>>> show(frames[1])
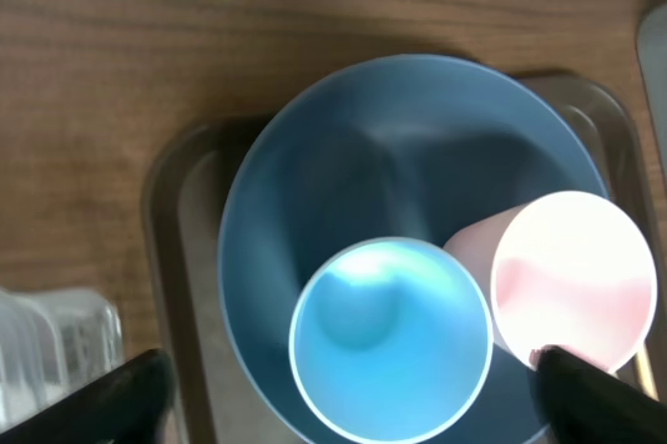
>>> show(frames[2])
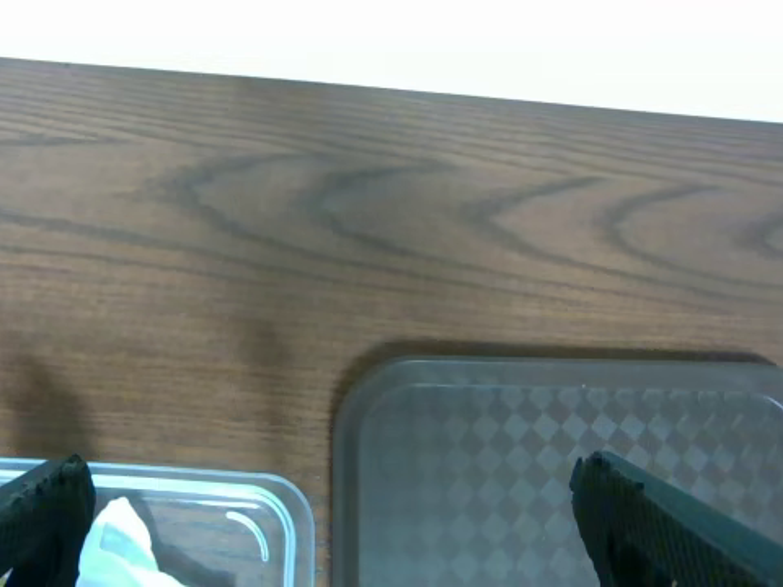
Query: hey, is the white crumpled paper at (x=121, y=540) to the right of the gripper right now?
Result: no
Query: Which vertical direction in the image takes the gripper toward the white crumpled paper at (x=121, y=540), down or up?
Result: down
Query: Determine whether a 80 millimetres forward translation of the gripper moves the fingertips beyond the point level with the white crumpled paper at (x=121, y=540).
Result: no
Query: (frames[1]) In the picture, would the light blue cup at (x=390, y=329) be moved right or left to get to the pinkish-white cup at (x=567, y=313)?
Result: right
